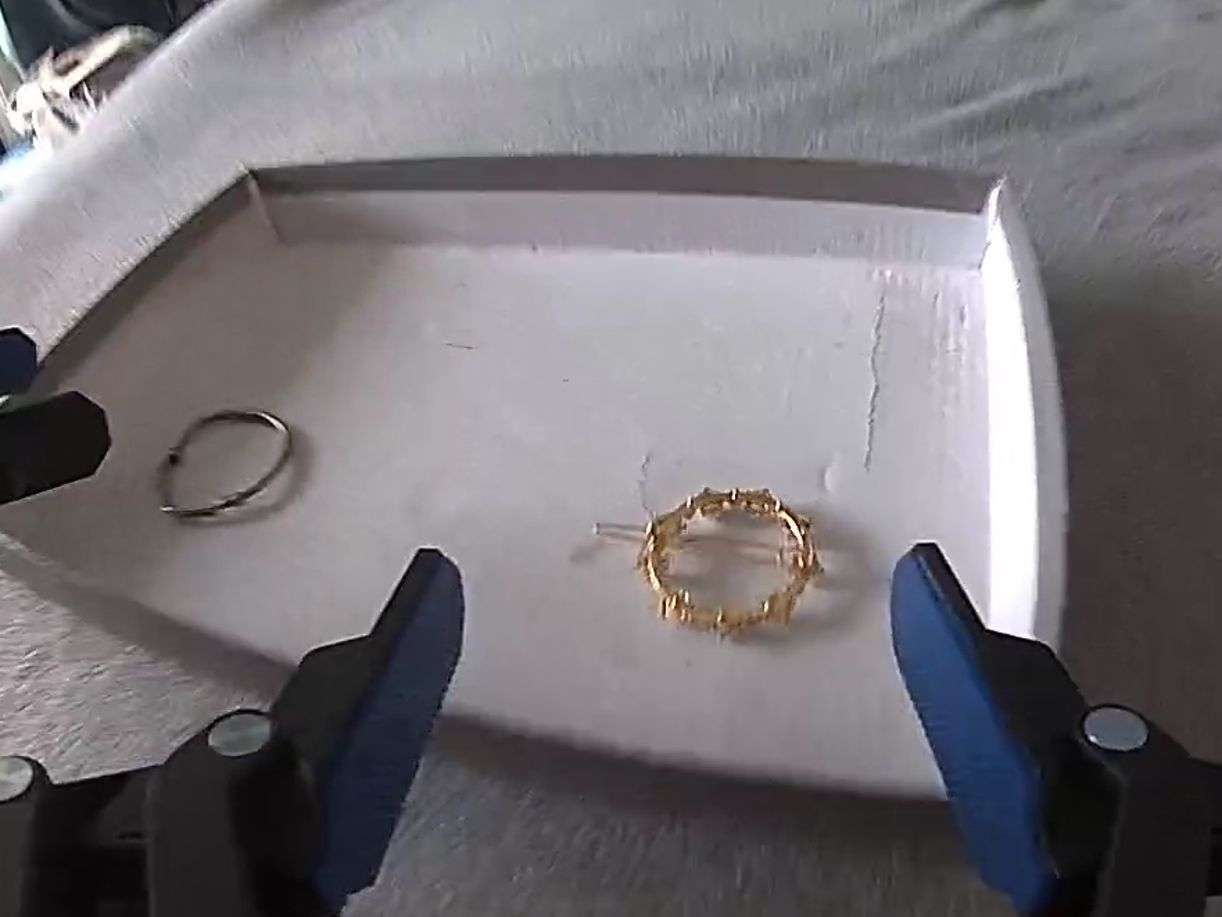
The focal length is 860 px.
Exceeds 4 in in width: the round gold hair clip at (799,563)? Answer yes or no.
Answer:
no
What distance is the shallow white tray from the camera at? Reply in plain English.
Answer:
The shallow white tray is at a depth of 10.3 in.
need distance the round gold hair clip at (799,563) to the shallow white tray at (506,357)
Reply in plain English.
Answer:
The distance from the round gold hair clip at (799,563) to the shallow white tray at (506,357) is 4.7 in.
